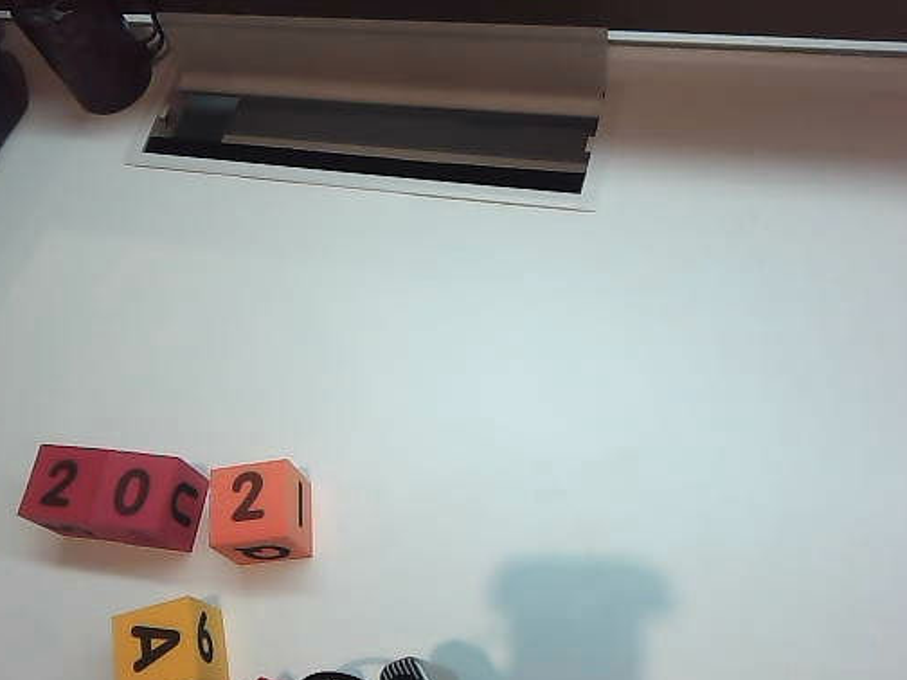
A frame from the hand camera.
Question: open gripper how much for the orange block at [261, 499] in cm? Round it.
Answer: Approximately 6 cm.

